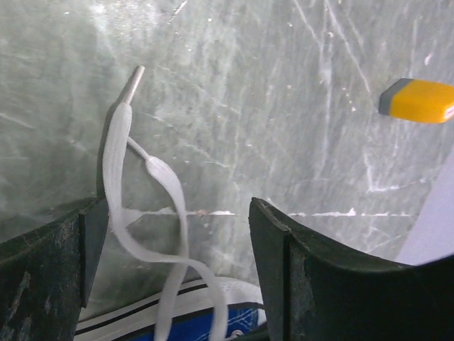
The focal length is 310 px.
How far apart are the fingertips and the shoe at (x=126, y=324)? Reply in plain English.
About 3 inches straight-line.
